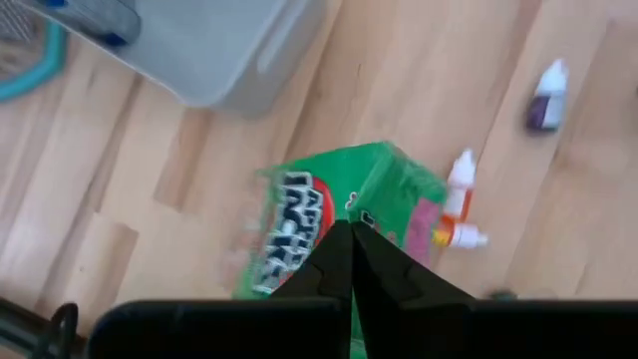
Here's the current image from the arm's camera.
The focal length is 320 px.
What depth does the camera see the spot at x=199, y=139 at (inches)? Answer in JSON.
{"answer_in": 10.3}
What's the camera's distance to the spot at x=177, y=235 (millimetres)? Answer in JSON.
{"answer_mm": 263}
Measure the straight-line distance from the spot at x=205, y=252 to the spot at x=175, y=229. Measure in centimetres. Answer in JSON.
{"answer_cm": 3.2}
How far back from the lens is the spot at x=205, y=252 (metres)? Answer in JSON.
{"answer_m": 0.260}
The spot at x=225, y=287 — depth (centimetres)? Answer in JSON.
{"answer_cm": 25.8}
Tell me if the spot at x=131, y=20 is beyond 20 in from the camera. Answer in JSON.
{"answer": false}
